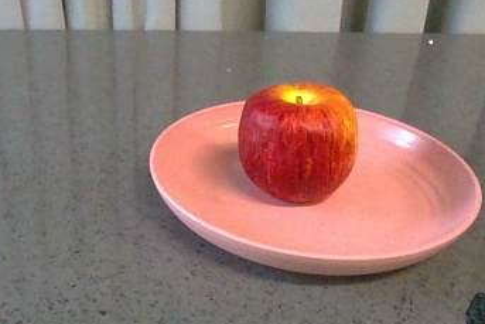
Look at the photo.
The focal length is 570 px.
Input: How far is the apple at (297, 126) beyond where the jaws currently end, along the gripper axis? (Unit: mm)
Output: About 206 millimeters.
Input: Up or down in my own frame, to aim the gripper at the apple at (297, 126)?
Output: Move down.
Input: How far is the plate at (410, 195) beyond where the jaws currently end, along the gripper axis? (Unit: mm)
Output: About 224 millimeters.
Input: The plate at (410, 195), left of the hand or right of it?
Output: Right, judging by the image.
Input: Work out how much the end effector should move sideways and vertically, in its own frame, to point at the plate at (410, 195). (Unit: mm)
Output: Move 143 millimeters right and 114 millimeters down.
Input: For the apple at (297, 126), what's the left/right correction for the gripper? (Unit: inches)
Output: Approximately 2.4 inches right.
